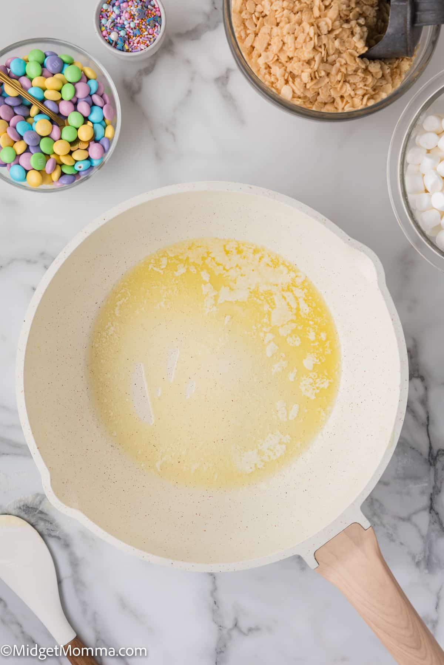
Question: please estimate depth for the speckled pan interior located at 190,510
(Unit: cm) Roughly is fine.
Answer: Approximately 53 cm.

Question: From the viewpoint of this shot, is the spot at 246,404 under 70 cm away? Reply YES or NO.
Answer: YES.

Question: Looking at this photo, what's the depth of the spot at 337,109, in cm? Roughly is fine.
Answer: The depth is 47 cm.

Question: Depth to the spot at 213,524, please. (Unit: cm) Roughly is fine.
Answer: Roughly 52 cm from the viewpoint.

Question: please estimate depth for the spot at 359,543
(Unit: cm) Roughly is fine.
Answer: Close to 46 cm.

